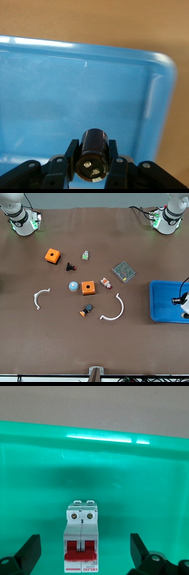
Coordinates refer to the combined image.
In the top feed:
**Question:** For this image, determine the depth of the spot at pixel (170, 153).
**Answer:** 30 centimetres

**Question:** Give me the depth of the spot at pixel (118, 72).
**Answer:** 25 centimetres

**Question:** In this picture, how far from the camera is the capacitor near (93, 154)?
**Answer:** 13 centimetres

**Question:** Tell me how far into the scene the spot at pixel (75, 11) sits, measured from the camera.
**Answer:** 23 centimetres

**Question:** What's the camera depth reading for the spot at pixel (40, 113)?
**Answer:** 27 centimetres

**Question:** How far away from the viewer does the spot at pixel (126, 15) sit?
**Answer:** 22 centimetres

